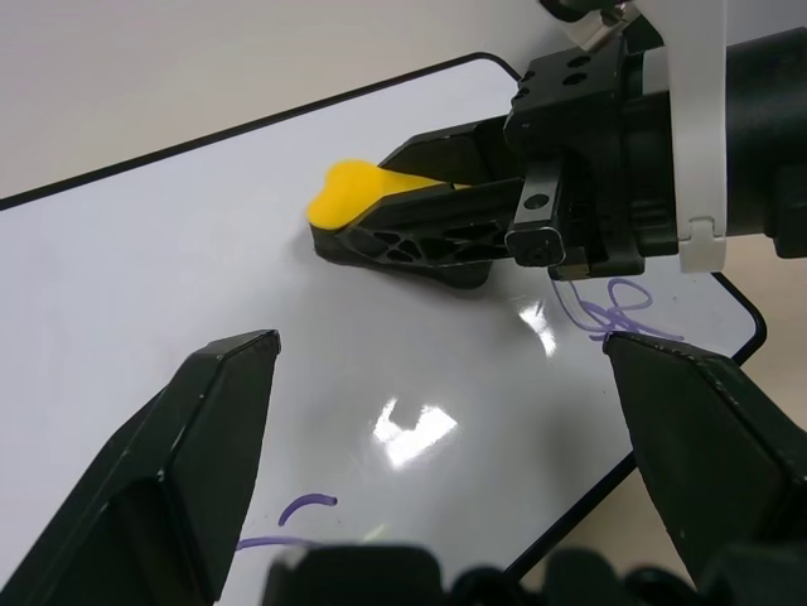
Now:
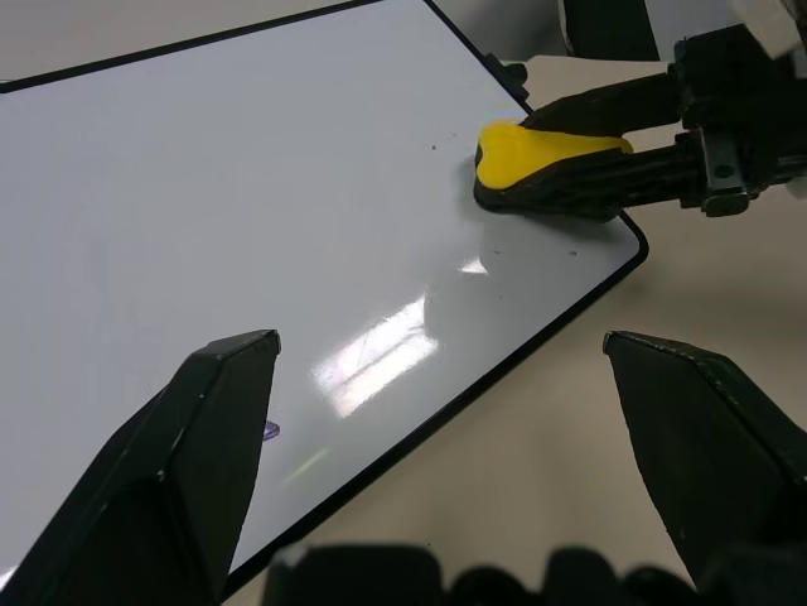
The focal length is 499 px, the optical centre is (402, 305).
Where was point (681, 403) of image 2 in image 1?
on the gripper
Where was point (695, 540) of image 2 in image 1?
on the gripper
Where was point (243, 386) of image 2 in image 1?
on the gripper
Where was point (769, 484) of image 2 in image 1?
on the gripper
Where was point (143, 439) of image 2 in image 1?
on the gripper
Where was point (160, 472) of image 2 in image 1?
on the gripper
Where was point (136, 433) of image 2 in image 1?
on the gripper
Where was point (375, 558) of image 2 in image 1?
on the gripper
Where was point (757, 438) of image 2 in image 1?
on the gripper
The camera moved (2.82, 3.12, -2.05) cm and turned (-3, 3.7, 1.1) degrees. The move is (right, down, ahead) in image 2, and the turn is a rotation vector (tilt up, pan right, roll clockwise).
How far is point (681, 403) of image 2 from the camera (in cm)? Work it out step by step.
Match in image 1: it moves with the camera, so can't triangulate
Depth ~ 7.7 cm
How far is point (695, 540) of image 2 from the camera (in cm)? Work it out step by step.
Match in image 1: it moves with the camera, so can't triangulate
Depth ~ 7.3 cm
